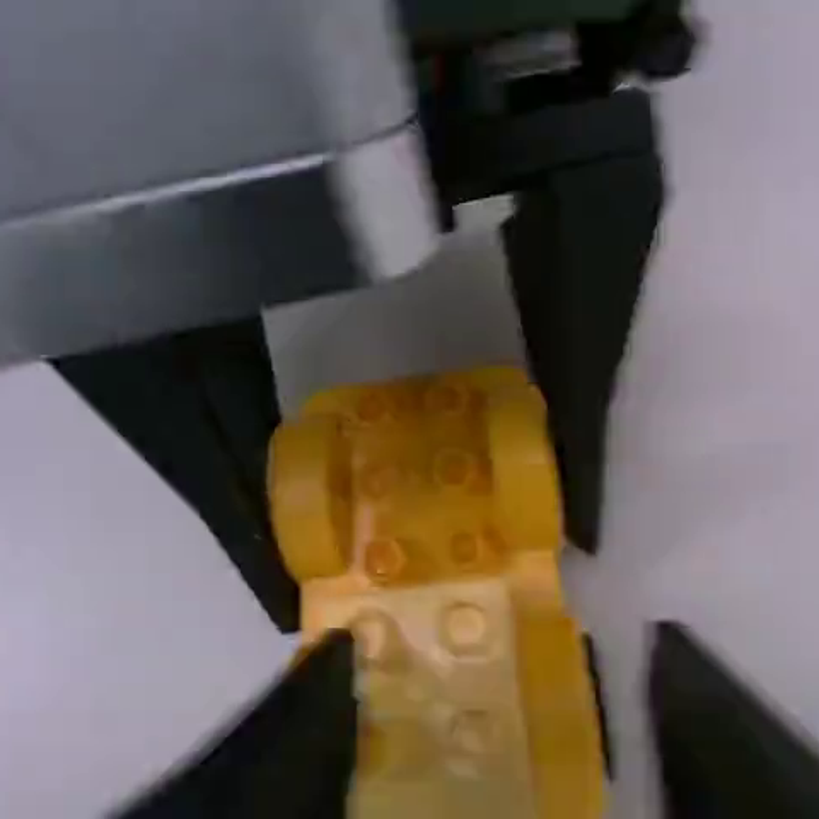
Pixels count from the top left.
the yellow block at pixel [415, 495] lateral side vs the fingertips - Left
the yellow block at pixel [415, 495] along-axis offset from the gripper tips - 1.8 inches
